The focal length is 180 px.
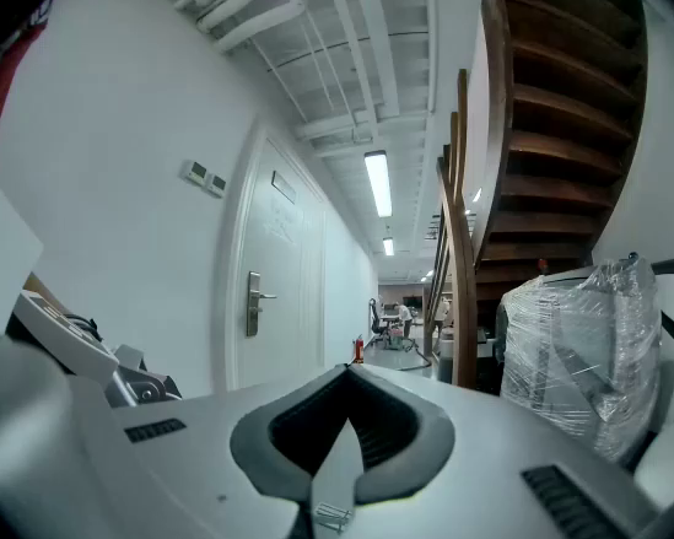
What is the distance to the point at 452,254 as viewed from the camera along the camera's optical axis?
5.306 ft

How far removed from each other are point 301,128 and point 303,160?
12.67 inches

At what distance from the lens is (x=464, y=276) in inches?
58.66

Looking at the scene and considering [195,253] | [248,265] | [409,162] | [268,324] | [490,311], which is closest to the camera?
[195,253]

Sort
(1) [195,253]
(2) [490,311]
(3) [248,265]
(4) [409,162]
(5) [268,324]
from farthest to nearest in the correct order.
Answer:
(4) [409,162]
(2) [490,311]
(5) [268,324]
(3) [248,265]
(1) [195,253]

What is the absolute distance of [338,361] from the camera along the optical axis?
243.9 cm

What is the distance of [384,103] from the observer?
1.238 meters

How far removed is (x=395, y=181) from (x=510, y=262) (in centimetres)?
195.9

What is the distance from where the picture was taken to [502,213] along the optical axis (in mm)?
1187

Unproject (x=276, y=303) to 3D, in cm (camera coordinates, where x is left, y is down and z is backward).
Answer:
(44.7, 25.4, -133.5)

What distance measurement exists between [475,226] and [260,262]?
180.9 cm

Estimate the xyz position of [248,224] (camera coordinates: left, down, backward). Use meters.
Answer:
(0.559, -0.286, -1.101)

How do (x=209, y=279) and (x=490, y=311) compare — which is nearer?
(x=209, y=279)

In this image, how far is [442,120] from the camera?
1.306 metres

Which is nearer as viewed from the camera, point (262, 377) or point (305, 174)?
point (262, 377)

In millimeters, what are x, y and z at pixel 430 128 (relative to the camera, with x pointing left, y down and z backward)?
(-889, -1379, -1423)

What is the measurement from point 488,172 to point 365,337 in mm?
3863

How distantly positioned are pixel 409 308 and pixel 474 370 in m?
3.347

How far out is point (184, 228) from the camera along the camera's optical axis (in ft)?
2.325

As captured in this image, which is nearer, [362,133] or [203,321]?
[203,321]

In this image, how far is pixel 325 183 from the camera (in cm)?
233.6

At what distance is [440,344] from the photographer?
192.4cm

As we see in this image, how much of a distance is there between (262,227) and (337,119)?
3.938 ft
